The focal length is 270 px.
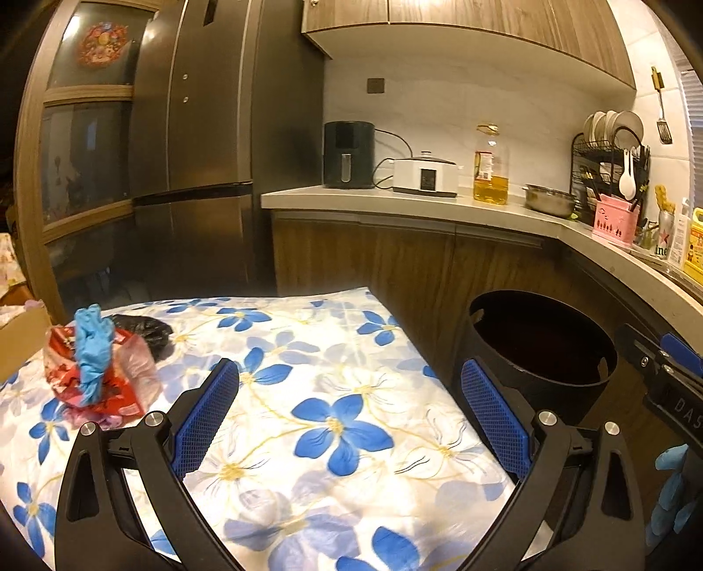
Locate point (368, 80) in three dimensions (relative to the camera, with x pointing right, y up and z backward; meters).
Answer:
(0.097, 1.047, -1.077)

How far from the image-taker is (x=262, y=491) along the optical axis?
0.544 feet

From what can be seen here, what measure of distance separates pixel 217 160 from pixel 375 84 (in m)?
0.90

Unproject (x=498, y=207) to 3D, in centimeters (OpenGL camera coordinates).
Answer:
(50.8, 27.4, -80.1)

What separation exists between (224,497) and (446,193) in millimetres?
1069

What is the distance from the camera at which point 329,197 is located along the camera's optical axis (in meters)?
0.81

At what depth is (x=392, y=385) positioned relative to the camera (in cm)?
30.5

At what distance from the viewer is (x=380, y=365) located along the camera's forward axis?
34.3cm

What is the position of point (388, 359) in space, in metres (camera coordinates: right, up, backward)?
(0.053, -0.099, -0.359)

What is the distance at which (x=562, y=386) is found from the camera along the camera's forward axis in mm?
177

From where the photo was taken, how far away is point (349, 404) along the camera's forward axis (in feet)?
0.89

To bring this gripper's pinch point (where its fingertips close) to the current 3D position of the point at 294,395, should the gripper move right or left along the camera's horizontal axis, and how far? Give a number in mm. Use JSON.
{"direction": "left", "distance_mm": 59}

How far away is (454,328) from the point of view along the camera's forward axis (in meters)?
0.88

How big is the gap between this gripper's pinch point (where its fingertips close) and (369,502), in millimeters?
139

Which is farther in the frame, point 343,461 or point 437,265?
point 437,265

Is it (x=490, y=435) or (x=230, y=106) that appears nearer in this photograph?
(x=490, y=435)

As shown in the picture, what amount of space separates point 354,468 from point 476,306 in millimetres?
268

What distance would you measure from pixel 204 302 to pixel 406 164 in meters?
0.84

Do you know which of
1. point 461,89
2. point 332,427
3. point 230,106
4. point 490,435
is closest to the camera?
point 490,435

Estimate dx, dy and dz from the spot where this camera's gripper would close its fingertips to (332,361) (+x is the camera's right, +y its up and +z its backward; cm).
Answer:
(-2.2, -6.2, -21.4)

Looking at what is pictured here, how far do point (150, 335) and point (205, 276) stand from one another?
714mm

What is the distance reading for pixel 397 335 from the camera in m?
0.42

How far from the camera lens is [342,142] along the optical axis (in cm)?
102.4

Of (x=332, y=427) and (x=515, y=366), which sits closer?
(x=515, y=366)

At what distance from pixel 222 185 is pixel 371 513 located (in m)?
0.89

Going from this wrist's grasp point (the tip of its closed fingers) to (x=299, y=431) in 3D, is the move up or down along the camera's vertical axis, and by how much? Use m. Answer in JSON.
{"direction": "down", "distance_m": 0.102}

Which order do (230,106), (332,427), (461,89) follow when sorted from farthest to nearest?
(461,89)
(230,106)
(332,427)
